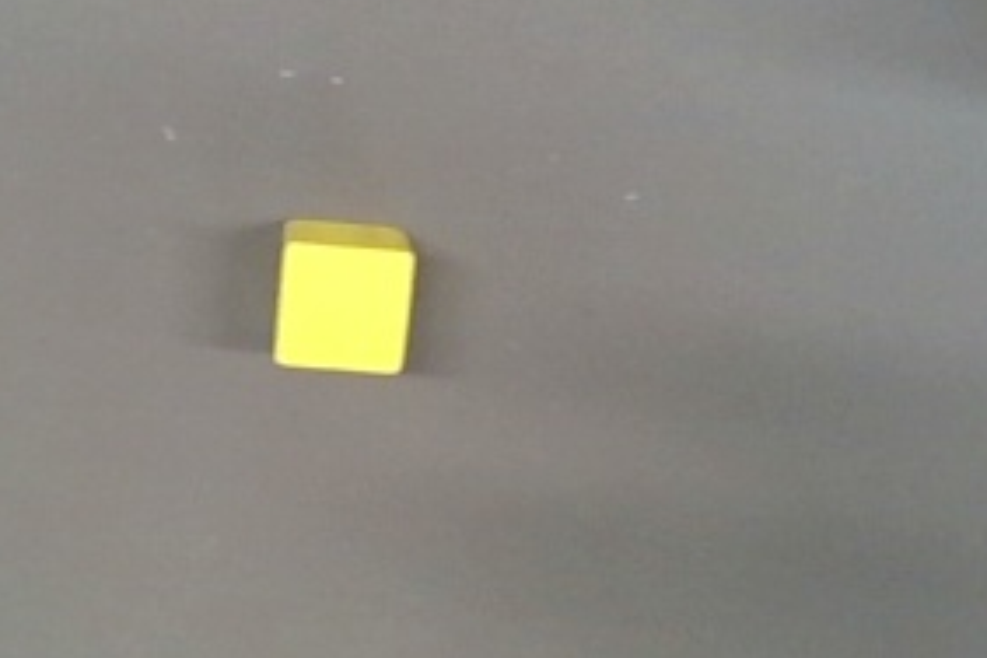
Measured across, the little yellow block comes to 0.050 m.
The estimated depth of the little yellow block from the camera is 0.525 m.
